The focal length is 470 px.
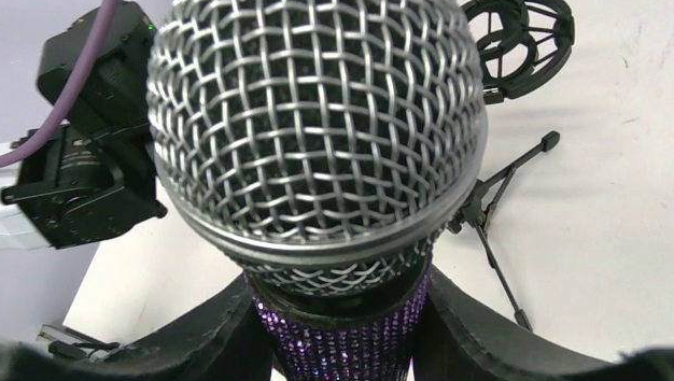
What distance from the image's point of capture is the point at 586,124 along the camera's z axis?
1.457 ft

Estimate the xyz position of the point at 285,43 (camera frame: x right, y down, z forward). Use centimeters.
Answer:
(-0.7, -2.1, 6.5)

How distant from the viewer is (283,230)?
73 mm

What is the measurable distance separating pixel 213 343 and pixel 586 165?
432 mm

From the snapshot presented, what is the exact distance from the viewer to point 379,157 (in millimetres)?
69

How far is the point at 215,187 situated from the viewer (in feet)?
0.237

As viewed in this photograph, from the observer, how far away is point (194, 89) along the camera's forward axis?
70 mm

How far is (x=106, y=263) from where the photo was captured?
0.797 m

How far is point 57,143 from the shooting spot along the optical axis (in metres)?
0.308

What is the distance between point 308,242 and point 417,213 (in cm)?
1.8

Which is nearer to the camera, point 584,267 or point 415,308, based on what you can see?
point 415,308

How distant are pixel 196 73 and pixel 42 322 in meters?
0.973

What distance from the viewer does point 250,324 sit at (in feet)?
0.306

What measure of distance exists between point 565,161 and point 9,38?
881 millimetres

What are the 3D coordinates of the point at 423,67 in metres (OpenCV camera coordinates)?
(0.013, -0.018, 0.069)

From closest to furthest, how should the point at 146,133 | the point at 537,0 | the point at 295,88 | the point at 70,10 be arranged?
the point at 295,88
the point at 146,133
the point at 537,0
the point at 70,10

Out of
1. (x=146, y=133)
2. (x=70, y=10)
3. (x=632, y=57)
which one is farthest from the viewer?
(x=70, y=10)

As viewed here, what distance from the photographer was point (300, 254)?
0.244ft

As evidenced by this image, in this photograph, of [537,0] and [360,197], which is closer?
[360,197]

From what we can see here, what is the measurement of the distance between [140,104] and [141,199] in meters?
0.067

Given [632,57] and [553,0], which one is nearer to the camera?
[553,0]

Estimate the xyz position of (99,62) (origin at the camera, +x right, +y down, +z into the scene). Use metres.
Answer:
(-0.125, -0.067, 0.244)
